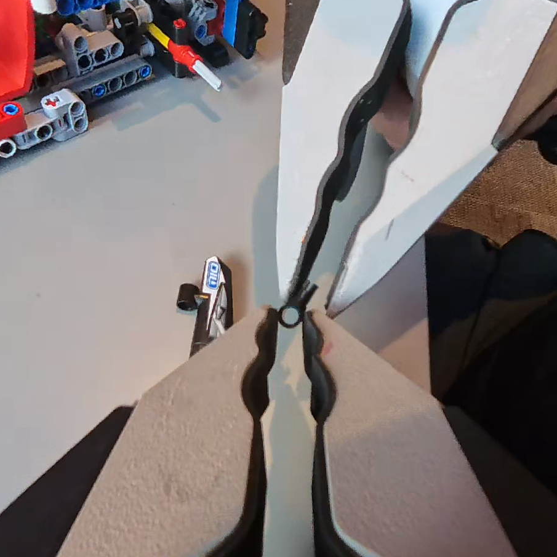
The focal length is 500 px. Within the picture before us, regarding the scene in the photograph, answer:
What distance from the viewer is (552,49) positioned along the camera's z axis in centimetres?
14.1

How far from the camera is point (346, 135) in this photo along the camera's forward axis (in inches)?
6.05

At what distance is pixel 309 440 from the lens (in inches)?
6.78

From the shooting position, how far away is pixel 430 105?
0.146m

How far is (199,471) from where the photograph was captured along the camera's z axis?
78 mm

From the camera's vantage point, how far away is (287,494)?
0.160 meters

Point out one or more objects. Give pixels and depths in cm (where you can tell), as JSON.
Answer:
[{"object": "small black pin", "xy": [288, 314]}, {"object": "small black stickered panel", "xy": [213, 300], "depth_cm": 18.8}]

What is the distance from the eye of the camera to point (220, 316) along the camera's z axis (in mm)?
186
